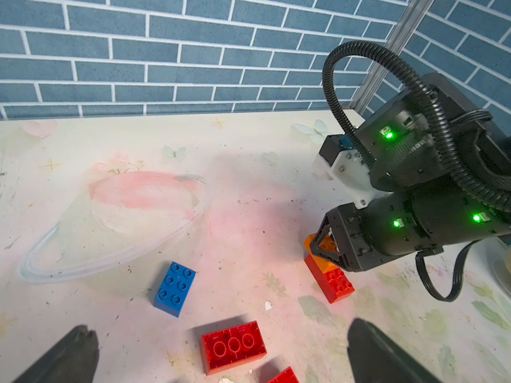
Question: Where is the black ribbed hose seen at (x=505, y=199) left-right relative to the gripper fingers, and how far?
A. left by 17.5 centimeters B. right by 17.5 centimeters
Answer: B. right by 17.5 centimeters

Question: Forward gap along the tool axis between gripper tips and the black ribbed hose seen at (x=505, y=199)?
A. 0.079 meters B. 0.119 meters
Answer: A. 0.079 meters

